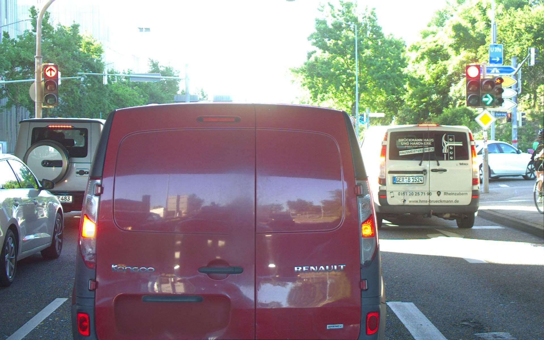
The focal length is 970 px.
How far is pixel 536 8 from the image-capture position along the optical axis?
70.5 meters

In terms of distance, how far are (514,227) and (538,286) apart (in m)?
7.54

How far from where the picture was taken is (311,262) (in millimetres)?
5108

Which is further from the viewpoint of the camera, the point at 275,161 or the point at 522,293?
the point at 522,293

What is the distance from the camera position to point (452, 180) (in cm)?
1640

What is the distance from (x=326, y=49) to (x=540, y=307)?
66783mm

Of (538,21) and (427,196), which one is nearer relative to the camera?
(427,196)

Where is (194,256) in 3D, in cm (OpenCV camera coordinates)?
(-39, 47, 508)

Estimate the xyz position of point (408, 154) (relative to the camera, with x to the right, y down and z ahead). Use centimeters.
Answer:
(232, -20, 1634)

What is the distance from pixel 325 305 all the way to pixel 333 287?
0.35ft

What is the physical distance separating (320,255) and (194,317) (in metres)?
0.73

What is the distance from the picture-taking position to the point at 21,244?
1055 centimetres

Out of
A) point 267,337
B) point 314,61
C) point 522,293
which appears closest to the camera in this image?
point 267,337

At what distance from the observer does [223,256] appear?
5.06m

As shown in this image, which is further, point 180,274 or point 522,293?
point 522,293

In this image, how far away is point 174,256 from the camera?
5100 mm

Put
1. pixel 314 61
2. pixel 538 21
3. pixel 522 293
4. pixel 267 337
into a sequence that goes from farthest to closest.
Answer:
pixel 314 61, pixel 538 21, pixel 522 293, pixel 267 337

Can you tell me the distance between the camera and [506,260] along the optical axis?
13.0m

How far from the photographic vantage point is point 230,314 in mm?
5079

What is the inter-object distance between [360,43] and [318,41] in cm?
618

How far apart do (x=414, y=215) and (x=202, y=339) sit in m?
11.7

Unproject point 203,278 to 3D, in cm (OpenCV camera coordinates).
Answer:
(-35, 58, 509)

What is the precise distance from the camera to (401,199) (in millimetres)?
16401
